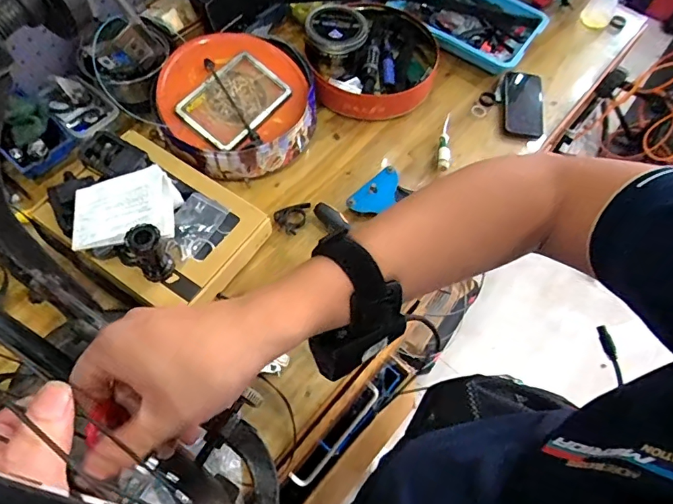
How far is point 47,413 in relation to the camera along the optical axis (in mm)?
199

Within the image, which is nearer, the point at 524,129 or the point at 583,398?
the point at 524,129

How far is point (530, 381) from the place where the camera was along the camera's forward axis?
161.4cm

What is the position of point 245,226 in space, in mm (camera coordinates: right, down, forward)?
(-149, -42, 764)

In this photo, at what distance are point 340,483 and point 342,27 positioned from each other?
919 millimetres

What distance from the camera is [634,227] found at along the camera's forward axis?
0.910ft

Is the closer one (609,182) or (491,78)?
(609,182)

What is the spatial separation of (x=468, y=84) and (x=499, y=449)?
89.6 centimetres

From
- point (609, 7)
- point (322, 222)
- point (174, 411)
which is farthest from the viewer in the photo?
point (609, 7)

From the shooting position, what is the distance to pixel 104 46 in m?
0.818

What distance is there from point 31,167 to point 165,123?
25.1 cm

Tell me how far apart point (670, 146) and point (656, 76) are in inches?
13.81

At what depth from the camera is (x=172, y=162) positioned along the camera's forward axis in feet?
2.642

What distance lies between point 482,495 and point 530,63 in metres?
1.279

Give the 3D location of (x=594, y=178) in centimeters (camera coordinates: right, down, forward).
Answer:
(17.9, -5.1, 32.3)

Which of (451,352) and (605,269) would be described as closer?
(605,269)

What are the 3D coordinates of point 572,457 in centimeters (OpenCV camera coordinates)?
(12.9, 11.2, 25.4)

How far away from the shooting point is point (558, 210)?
32.3cm

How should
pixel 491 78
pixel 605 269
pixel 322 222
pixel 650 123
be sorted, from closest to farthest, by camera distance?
pixel 605 269, pixel 322 222, pixel 491 78, pixel 650 123

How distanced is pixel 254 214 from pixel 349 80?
40.6 centimetres

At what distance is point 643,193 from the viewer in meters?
0.280

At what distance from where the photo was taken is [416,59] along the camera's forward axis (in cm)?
105.7

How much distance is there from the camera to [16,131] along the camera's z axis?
32.33 inches
